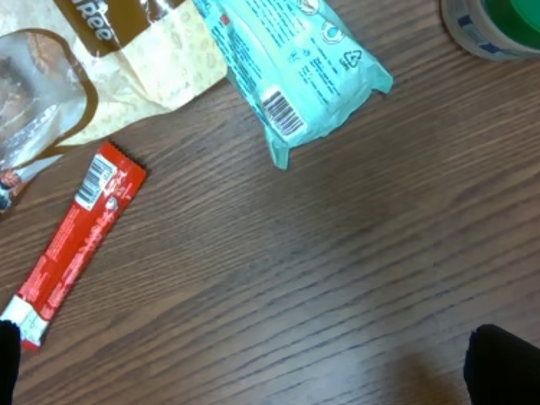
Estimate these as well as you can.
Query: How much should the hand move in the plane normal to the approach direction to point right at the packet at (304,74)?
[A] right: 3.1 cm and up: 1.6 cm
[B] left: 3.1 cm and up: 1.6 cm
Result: [A]
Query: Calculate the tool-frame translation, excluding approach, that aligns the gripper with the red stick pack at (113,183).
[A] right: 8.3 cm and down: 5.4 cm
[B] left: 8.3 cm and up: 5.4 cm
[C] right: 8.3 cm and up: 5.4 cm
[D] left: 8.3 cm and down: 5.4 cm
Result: [D]
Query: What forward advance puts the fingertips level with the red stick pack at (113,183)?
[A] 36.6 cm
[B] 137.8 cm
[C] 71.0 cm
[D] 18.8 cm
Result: [D]
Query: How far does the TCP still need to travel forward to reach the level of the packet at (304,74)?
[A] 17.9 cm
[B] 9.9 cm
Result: [A]
